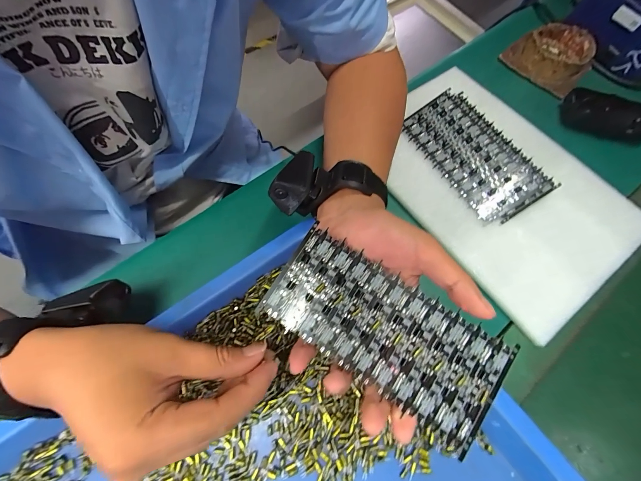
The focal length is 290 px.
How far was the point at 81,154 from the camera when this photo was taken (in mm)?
246

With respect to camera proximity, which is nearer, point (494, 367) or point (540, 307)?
point (494, 367)

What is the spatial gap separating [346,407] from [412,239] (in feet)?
0.524

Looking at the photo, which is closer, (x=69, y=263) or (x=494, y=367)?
(x=494, y=367)

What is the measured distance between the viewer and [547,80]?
404 millimetres

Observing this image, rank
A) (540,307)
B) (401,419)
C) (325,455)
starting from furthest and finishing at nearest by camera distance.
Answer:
(540,307) > (325,455) > (401,419)

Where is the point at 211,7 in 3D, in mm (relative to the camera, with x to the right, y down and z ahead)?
(-79, -169, 210)

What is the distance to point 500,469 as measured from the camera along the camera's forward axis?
0.813ft

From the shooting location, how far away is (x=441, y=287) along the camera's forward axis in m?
0.210

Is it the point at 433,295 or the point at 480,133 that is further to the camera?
the point at 480,133

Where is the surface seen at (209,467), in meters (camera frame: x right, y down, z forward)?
(-0.092, 0.186, 0.238)

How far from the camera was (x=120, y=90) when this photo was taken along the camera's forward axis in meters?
0.233

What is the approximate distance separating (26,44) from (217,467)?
1.145 ft

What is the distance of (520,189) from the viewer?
31.8cm

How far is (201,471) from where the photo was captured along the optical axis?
23.7 cm

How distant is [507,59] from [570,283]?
342 millimetres

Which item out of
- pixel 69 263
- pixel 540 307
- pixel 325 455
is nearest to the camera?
pixel 325 455

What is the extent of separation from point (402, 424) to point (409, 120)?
0.332 meters

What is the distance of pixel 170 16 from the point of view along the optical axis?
0.202 meters

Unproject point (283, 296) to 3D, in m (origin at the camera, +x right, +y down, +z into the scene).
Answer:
(-0.028, 0.042, 0.219)

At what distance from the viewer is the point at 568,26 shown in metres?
0.406

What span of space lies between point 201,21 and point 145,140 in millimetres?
125

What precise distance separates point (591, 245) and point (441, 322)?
0.770 feet
